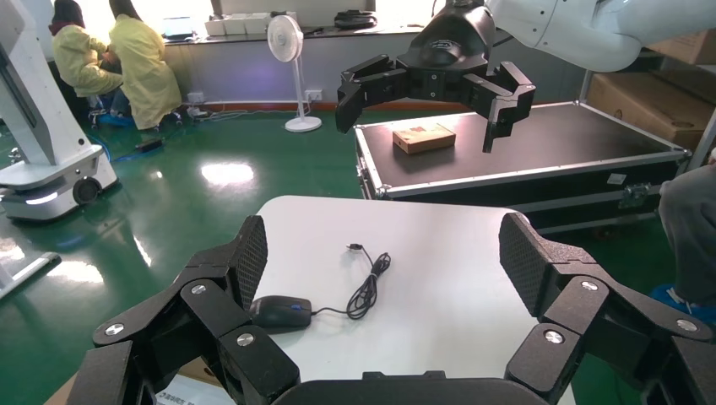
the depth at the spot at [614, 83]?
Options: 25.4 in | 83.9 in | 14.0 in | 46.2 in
83.9 in
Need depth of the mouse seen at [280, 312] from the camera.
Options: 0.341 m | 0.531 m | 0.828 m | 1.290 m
0.531 m
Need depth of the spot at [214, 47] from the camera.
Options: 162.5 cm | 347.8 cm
347.8 cm
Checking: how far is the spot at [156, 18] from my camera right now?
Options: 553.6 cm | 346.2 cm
346.2 cm
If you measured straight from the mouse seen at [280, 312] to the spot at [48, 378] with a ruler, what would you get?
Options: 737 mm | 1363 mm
1363 mm
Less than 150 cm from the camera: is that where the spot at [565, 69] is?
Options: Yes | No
No
